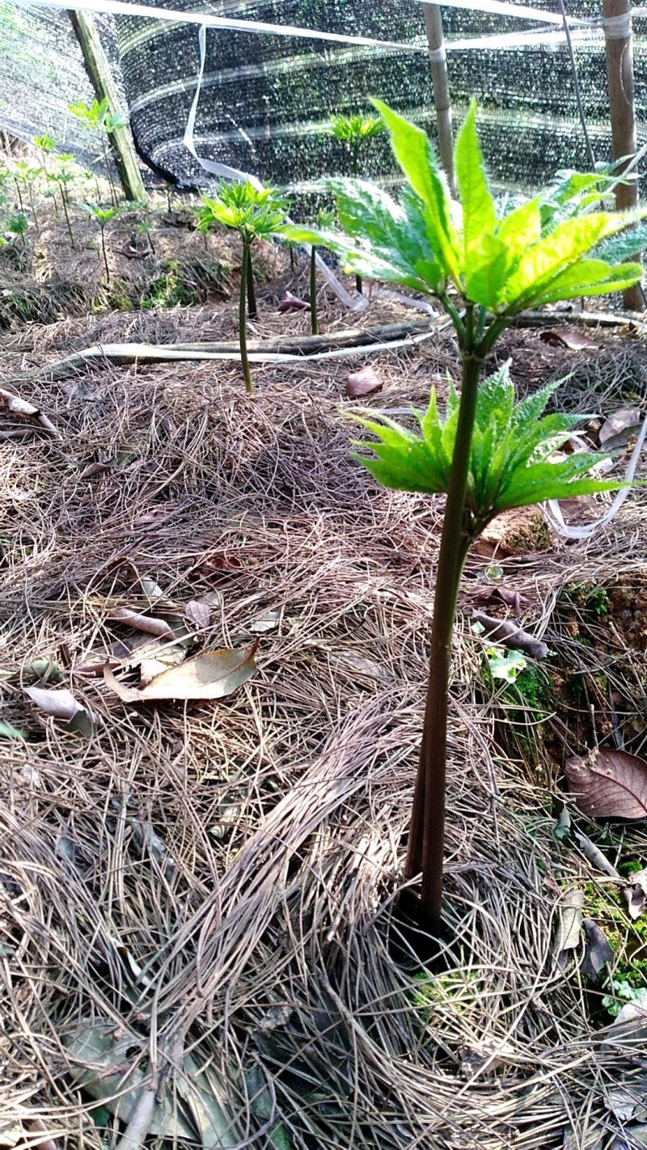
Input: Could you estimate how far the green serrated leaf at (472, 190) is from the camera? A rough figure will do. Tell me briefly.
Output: 35 centimeters, roughly.
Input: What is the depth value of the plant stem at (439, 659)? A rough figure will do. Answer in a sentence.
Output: It's about 45 centimeters away.
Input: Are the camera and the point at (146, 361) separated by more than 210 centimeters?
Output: No.
